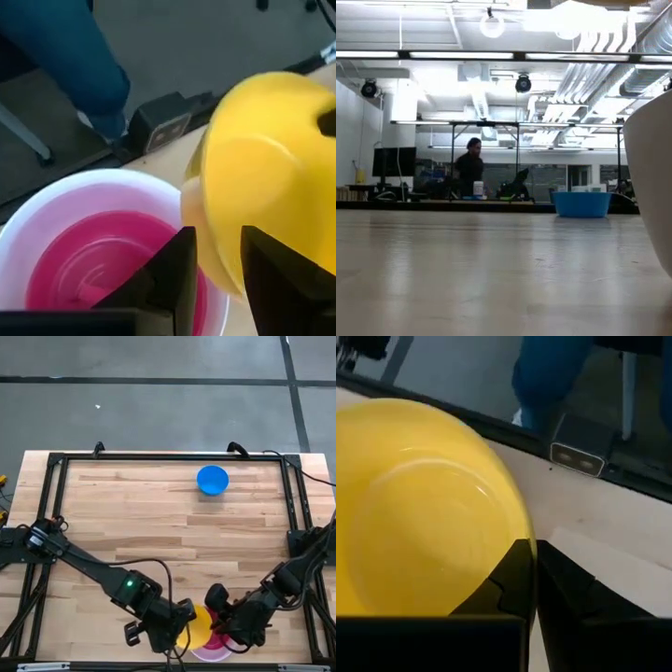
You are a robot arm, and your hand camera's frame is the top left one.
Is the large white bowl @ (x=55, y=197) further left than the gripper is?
yes
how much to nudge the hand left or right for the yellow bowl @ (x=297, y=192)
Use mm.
right: 52 millimeters
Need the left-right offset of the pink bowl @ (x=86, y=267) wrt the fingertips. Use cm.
left: 9.2 centimeters
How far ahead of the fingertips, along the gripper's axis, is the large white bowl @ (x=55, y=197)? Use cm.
10.7 centimeters
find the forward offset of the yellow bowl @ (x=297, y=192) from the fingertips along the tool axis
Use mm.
86 millimeters
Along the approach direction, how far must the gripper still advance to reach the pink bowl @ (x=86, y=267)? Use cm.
12.0 centimeters
